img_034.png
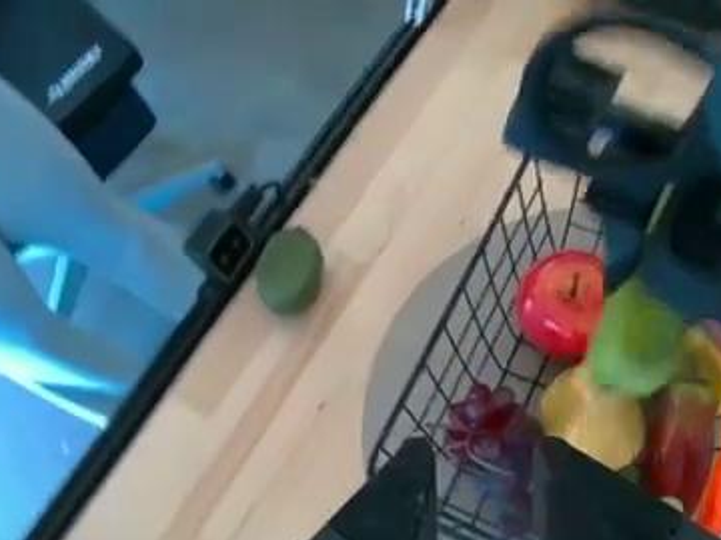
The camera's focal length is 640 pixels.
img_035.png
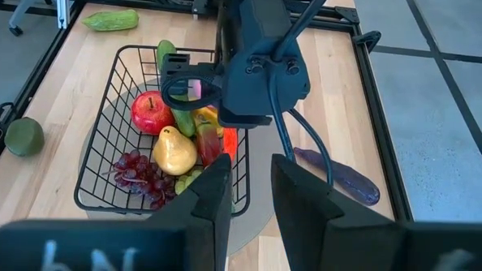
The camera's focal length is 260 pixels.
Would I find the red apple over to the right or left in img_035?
left
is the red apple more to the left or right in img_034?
right
